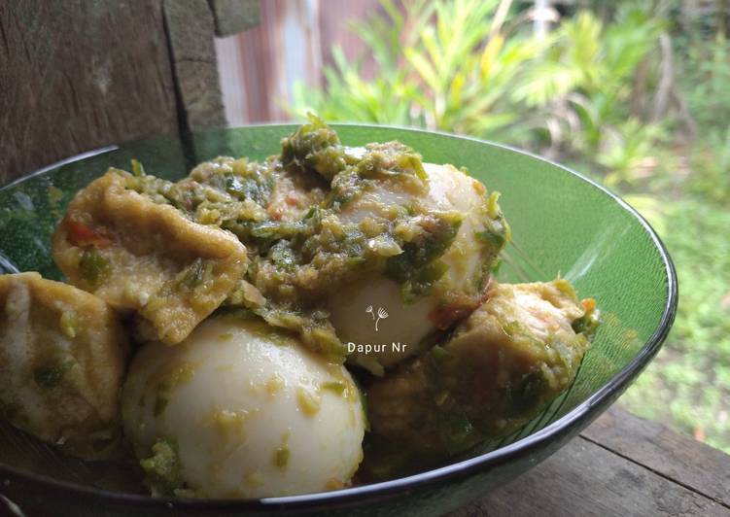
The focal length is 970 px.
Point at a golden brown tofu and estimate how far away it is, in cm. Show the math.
Location: (486, 370)
Opposite edges: (383, 436), (593, 302)
Apparent span = √((593 − 383)² + (436 − 302)²) = 249 px
Real span ≈ 4.9 cm
Depth = focal length × real span ÷ apparent span = 970 × 4.9 ÷ 249 = 19.1 cm
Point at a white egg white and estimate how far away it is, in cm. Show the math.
Location: (245, 411)
Opposite edges: (126, 380), (362, 440)
Apparent span = √((362 − 126)² + (440 − 380)²) = 244 px
Real span ≈ 4.4 cm
Depth = focal length × real span ÷ apparent span = 970 × 4.4 ÷ 244 = 17.5 cm
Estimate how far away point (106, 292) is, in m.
0.180
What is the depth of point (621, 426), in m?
0.222
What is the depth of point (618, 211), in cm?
21.5
